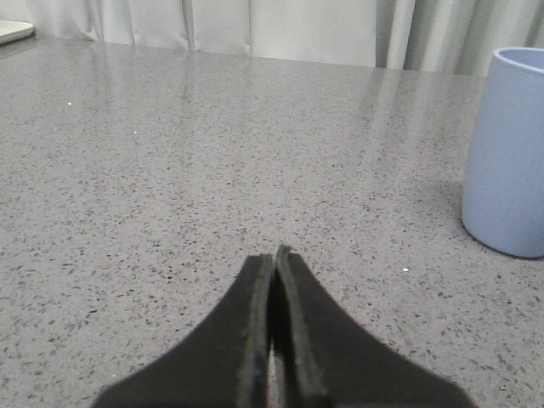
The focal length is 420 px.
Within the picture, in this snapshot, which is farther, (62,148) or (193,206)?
(62,148)

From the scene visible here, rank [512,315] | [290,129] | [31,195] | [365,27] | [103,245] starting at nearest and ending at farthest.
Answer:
1. [512,315]
2. [103,245]
3. [31,195]
4. [290,129]
5. [365,27]

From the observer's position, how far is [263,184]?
292 mm

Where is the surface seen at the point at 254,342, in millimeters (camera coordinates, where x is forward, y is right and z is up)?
(70, -3, -27)

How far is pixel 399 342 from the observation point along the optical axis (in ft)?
0.591

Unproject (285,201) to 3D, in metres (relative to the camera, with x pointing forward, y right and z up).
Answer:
(0.275, 0.008, -0.010)

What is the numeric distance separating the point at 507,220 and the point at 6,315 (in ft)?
0.820

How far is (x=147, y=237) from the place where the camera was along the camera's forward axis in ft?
0.754

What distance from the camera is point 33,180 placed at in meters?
0.274

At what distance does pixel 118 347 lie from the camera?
0.167 metres

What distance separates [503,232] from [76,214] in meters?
0.244

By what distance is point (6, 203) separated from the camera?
24.9 centimetres

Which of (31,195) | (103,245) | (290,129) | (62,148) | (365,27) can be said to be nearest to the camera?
(103,245)

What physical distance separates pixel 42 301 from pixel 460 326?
187mm

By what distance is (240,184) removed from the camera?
289 millimetres

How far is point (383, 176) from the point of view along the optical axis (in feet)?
1.043

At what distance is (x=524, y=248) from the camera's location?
23.6 centimetres

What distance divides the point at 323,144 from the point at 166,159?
5.27 inches

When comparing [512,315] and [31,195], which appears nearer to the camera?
[512,315]

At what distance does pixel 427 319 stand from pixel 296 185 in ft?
0.427

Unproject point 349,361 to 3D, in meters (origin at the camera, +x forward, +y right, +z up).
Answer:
(0.065, 0.012, -0.027)

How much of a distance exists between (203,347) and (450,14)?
0.666 m

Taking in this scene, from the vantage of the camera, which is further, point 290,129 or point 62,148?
point 290,129
